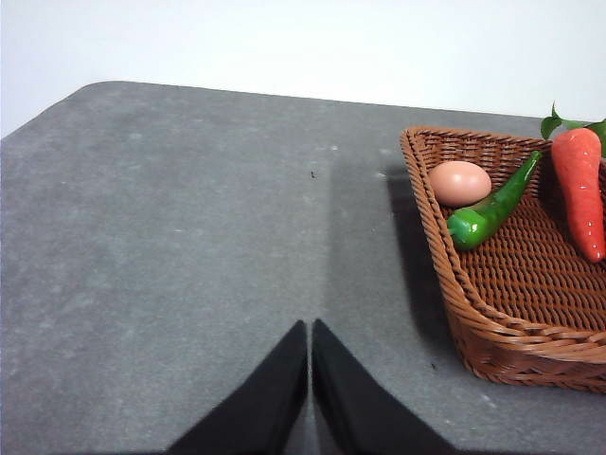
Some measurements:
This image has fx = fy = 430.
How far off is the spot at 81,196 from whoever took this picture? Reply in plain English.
The distance from the camera to the spot at 81,196 comes out to 39.7 cm.

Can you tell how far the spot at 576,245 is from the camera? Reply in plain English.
The spot at 576,245 appears at a camera distance of 37.3 cm.

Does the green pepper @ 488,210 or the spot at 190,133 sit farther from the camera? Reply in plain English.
Of the two, the green pepper @ 488,210 and the spot at 190,133, the farther is the spot at 190,133.

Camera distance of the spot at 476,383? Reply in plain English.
The depth at the spot at 476,383 is 25.9 cm.

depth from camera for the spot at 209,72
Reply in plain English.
The depth of the spot at 209,72 is 67.9 cm.

